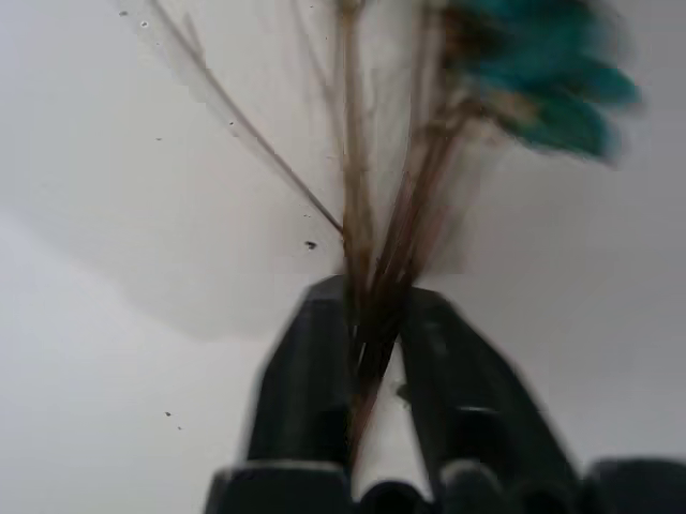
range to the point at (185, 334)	124 mm
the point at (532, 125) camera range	84 mm
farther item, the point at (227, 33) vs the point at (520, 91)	The point at (227, 33)
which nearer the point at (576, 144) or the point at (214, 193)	The point at (576, 144)
